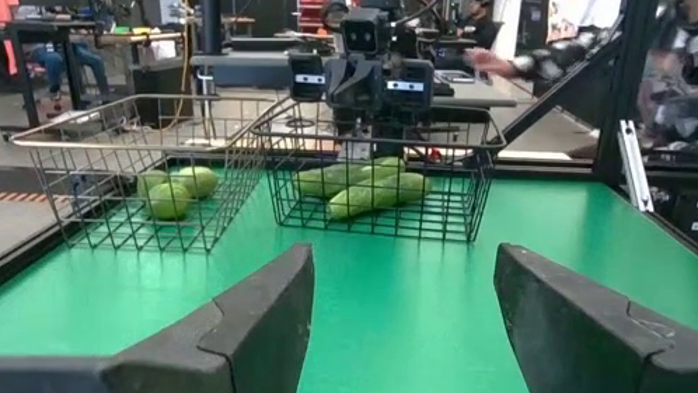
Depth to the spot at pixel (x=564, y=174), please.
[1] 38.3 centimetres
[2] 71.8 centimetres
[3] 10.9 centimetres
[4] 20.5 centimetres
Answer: 2
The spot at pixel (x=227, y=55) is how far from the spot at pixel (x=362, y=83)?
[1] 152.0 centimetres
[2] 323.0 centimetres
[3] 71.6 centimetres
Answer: 3
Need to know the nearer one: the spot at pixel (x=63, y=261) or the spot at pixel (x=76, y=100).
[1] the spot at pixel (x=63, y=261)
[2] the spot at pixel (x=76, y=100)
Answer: 1
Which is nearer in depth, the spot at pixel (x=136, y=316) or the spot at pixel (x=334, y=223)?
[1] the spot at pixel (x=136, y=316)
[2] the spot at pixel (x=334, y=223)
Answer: 1
